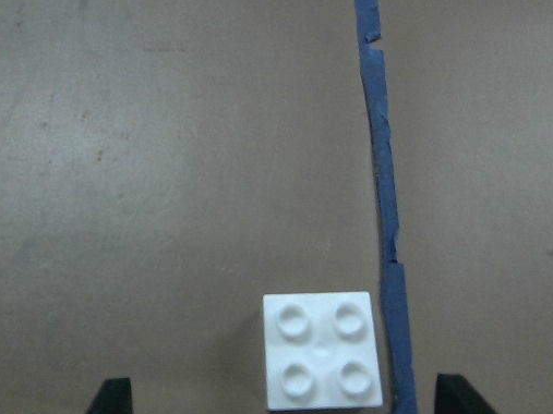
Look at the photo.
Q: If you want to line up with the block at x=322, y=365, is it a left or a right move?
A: right
